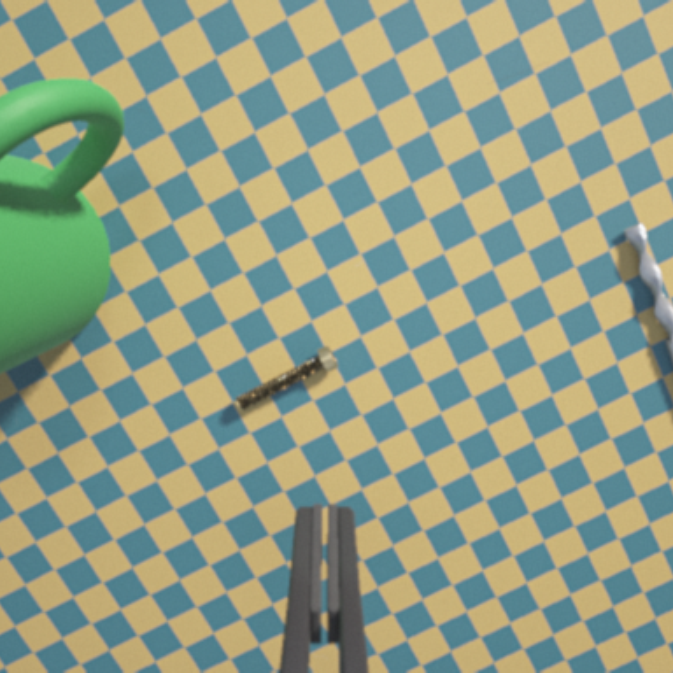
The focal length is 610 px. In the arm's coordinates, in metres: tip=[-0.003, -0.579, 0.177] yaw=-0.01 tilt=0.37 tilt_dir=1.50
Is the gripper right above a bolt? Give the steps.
Bolt: pixel (288, 377)
Where the gripper would land: (319, 378)
Error right in the picture ≈ -0.011 m
Error up in the picture ≈ 0.002 m
Picture right, in the arm's axes = (cos(yaw), sin(yaw)) = (cos(-0.01), sin(-0.01)) = (1.000, -0.010)
Picture up, in the arm's axes = (-sin(yaw), cos(yaw)) = (0.010, 1.000)
Move = error right × picture right + error up × picture up = -0.011 × (1.000, -0.010) + 0.002 × (0.010, 1.000) = (-0.011, 0.002) m
New position = tip + move = (-0.003, -0.579) + (-0.011, 0.002) = (-0.014, -0.577) m
Length of the move = √((-0.011)² + 0.002²) = 0.011 m
Lined up (within 0.02 m)? 0.011 < 0.02, so yes
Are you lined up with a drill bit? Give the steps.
Drill bit: pixel (670, 326)
Where the gripper would land: (319, 378)
Error right in the picture ≈ 0.130 m
Error up in the picture ≈ 0.021 m
Picture right, in the arm's axes = (cos(yaw), sin(yaw)) = (cos(-0.01), sin(-0.01)) = (1.000, -0.010)
Picture up, in the arm's axes = (-sin(yaw), cos(yaw)) = (0.010, 1.000)
Move = error right × picture right + error up × picture up = 0.130 × (1.000, -0.010) + 0.021 × (0.010, 1.000) = (0.130, 0.020) m
New position = tip + move = (-0.003, -0.579) + (0.130, 0.020) = (0.127, -0.559) m
Length of the move = √(0.130² + 0.020²) = 0.132 m
Lined up (within 0.02 m)? 0.132 ≥ 0.02, so no
